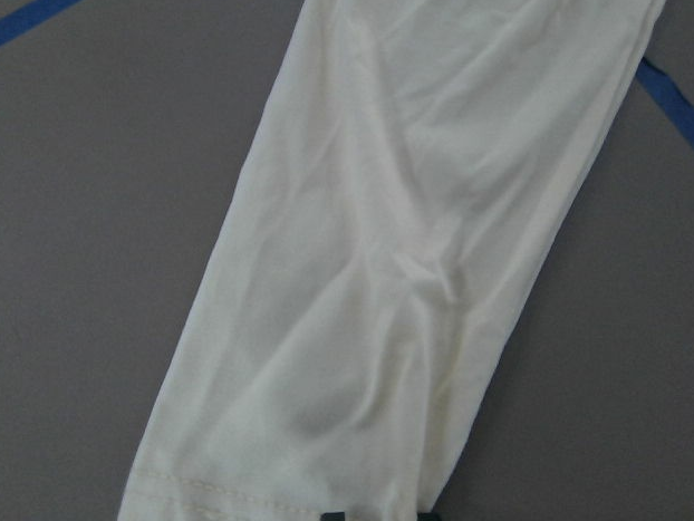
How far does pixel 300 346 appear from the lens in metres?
0.16

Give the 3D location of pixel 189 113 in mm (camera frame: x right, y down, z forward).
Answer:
(-55, -52, 182)

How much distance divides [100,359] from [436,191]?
123 millimetres

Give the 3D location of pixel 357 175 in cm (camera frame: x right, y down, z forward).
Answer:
(0.4, -2.8, 17.3)

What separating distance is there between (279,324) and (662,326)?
4.80 inches

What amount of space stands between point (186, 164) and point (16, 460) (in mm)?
111

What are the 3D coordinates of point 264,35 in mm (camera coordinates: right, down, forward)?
(-29, -81, 186)

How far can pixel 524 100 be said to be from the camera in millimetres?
177

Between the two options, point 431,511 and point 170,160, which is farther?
point 170,160

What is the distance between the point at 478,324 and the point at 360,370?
1.56 inches

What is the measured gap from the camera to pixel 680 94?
178mm

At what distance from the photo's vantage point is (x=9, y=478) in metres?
0.16

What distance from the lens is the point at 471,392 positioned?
0.16 meters

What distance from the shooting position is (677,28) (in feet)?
0.60

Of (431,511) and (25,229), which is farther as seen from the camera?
(25,229)

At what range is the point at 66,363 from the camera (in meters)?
0.17

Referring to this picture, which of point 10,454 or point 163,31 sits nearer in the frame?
point 10,454

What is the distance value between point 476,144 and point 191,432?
0.429 ft

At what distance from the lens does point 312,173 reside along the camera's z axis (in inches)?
6.85

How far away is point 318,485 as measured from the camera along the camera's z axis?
153mm

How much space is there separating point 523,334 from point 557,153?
0.06 m
